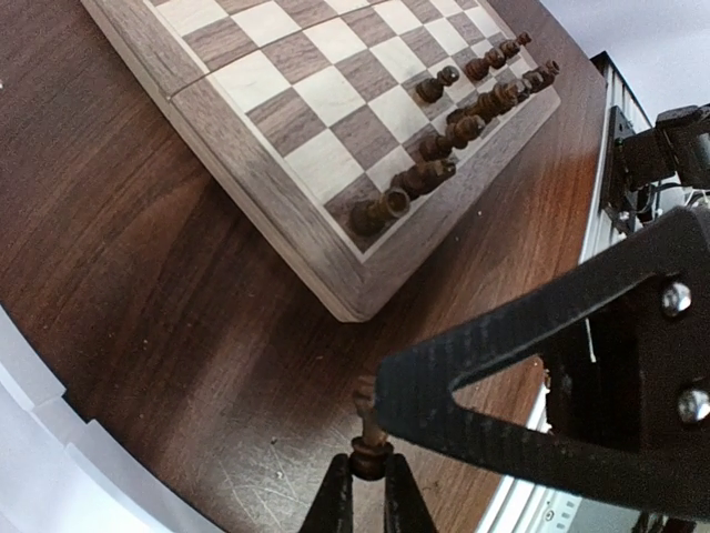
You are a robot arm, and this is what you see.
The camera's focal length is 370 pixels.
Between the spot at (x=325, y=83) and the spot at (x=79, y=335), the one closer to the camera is the spot at (x=79, y=335).
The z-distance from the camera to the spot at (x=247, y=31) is 0.163 m.
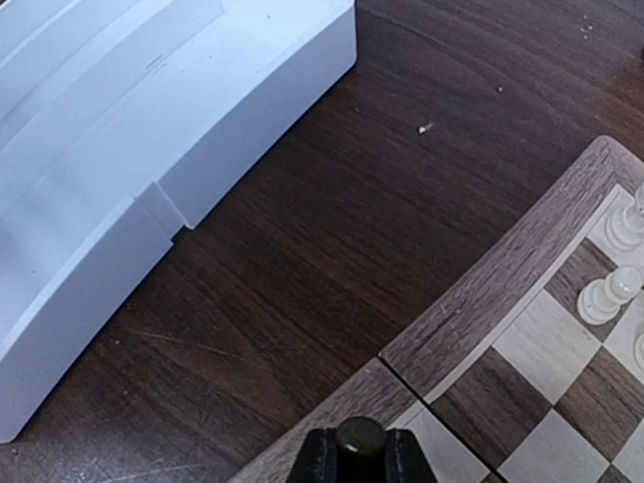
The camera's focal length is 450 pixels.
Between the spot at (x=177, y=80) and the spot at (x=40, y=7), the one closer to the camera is the spot at (x=177, y=80).
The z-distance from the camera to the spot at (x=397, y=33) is 0.245 m.
